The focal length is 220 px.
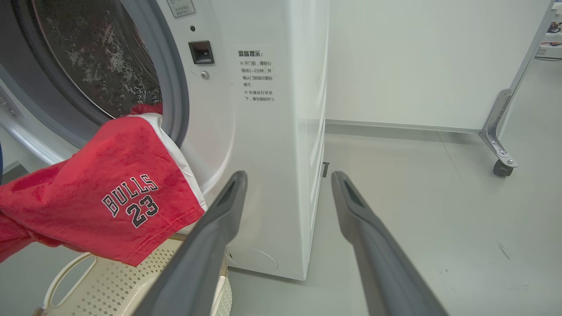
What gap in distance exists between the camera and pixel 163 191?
0.289 meters

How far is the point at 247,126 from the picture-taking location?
0.237m

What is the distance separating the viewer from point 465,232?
1.776 feet

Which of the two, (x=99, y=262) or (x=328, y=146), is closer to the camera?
(x=99, y=262)

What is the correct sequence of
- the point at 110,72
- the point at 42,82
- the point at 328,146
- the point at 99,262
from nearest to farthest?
the point at 42,82, the point at 99,262, the point at 110,72, the point at 328,146

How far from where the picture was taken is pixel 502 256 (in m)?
0.482

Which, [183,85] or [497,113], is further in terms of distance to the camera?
[497,113]

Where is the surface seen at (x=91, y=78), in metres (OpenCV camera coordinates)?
(-0.428, -0.214, 0.466)

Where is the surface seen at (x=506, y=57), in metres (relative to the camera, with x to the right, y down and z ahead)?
(0.690, -0.354, 0.611)

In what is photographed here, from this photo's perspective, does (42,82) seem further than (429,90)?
No

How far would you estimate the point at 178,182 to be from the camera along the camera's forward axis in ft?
0.973

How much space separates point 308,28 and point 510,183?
84.7 cm

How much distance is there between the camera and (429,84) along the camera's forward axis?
2.328ft

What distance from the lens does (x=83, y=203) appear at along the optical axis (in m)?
0.220

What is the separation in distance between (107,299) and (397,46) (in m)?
1.022

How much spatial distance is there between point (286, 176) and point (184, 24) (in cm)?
19.2

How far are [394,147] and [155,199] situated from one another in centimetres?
87.0

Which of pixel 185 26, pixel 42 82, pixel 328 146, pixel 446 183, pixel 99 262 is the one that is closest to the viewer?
pixel 185 26

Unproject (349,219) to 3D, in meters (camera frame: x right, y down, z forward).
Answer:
(0.029, 0.019, 0.089)

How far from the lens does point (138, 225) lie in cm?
27.0

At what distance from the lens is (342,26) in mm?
671

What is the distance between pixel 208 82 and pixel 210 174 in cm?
13.6

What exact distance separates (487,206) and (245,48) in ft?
2.568
